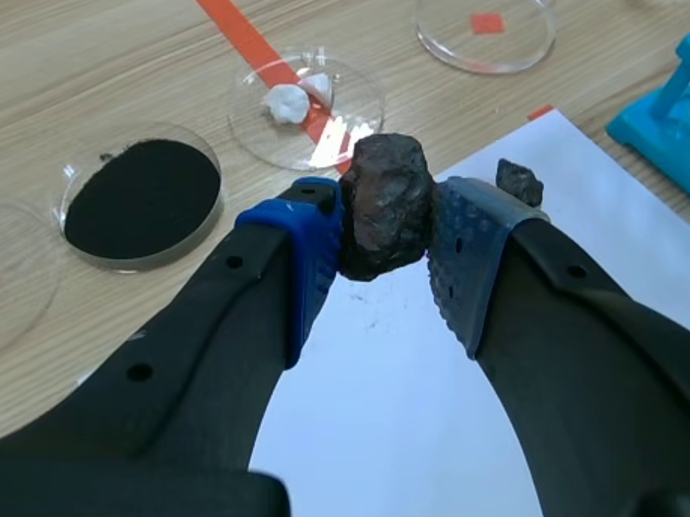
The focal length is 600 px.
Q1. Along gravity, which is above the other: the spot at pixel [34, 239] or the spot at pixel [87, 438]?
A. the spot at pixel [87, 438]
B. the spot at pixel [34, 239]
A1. A

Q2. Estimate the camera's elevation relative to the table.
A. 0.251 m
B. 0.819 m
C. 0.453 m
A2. A

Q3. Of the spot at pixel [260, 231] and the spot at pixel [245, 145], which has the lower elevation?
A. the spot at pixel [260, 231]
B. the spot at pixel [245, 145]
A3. B

